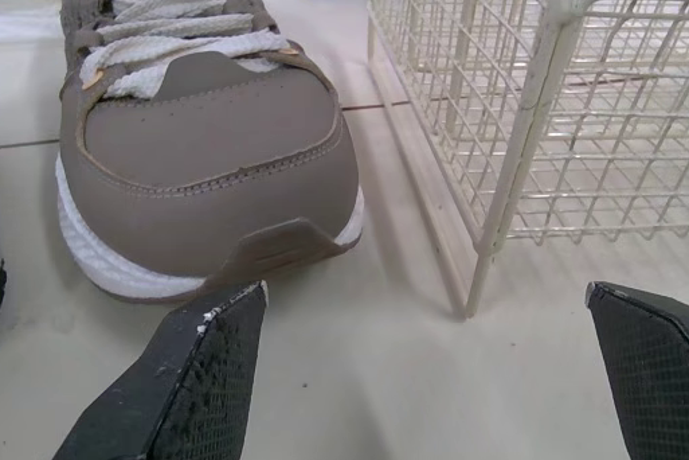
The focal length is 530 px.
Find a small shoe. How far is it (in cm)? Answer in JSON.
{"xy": [208, 174], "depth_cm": 14.1}
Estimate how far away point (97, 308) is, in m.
0.166
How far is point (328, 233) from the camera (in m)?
0.167
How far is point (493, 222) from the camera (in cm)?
16.3
